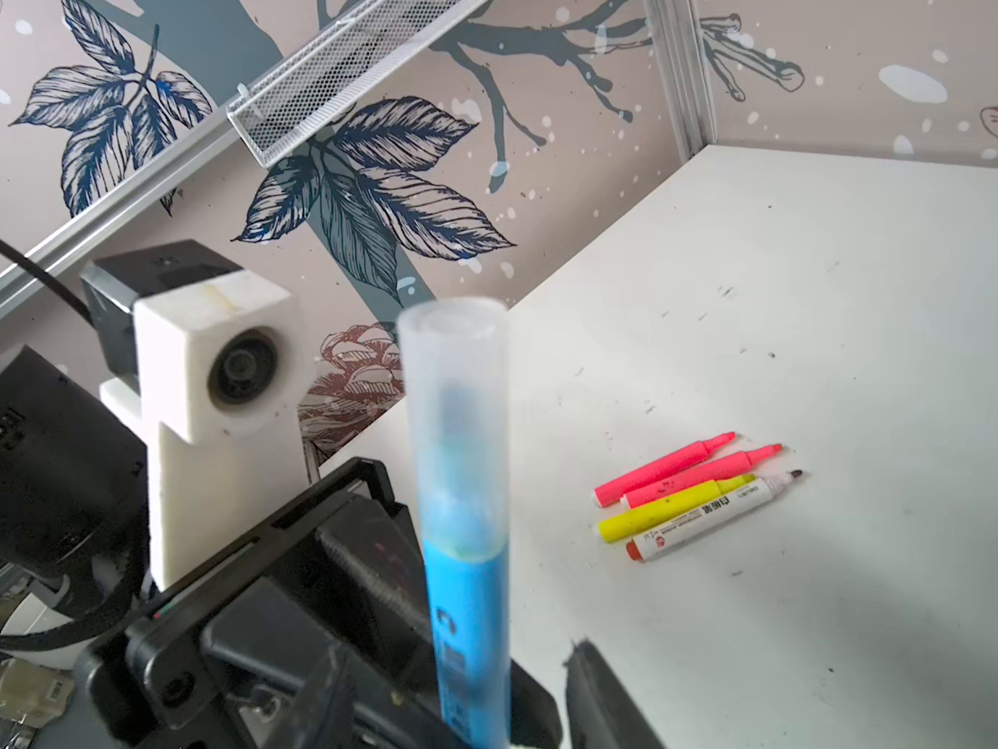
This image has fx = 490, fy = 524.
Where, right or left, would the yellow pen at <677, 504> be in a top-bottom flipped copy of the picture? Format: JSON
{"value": "right"}
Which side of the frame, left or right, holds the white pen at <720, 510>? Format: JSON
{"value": "right"}
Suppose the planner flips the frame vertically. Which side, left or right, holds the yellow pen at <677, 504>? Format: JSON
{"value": "right"}
